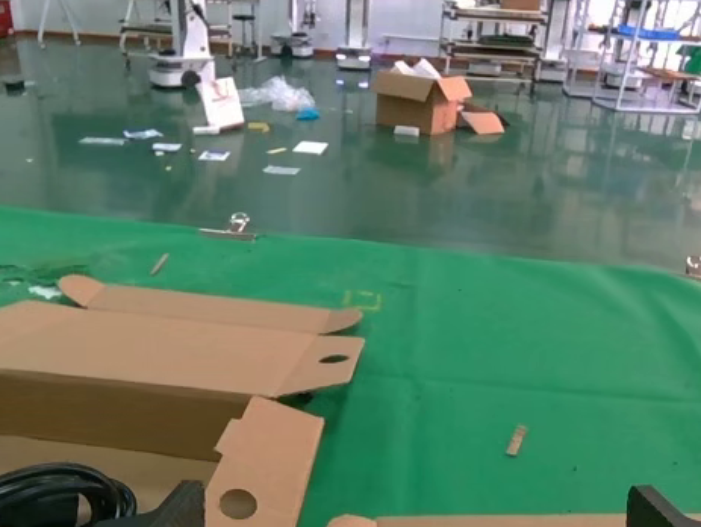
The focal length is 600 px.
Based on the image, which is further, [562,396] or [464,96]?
[464,96]

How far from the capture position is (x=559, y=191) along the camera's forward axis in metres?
3.173

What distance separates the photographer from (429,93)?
3.930 meters

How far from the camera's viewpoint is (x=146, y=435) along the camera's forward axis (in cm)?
42.2

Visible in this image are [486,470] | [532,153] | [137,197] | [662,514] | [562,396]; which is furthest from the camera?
[532,153]

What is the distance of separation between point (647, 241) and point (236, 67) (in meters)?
4.042

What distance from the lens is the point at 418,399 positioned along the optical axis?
1.609ft

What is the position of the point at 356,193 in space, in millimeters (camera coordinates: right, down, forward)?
(34, -367, 3076)

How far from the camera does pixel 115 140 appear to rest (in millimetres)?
3627

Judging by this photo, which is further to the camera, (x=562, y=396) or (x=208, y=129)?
(x=208, y=129)

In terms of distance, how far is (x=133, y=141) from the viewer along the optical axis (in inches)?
143.00

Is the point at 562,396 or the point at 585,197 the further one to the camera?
the point at 585,197

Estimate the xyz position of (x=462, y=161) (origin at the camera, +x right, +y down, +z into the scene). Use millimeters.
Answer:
(687, -627, 3588)

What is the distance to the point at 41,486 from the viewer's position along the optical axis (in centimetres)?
33.5

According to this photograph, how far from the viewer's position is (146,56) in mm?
5641

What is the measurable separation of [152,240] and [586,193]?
9.426 feet

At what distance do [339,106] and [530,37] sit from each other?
1905 millimetres

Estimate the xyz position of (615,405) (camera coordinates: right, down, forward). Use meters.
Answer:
(0.221, 0.118, 0.486)

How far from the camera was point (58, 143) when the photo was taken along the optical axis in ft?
11.642

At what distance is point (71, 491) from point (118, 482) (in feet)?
0.088

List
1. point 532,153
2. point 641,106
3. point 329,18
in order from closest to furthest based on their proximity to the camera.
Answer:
1. point 532,153
2. point 641,106
3. point 329,18

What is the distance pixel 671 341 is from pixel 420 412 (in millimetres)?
279

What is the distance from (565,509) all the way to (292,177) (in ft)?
9.636
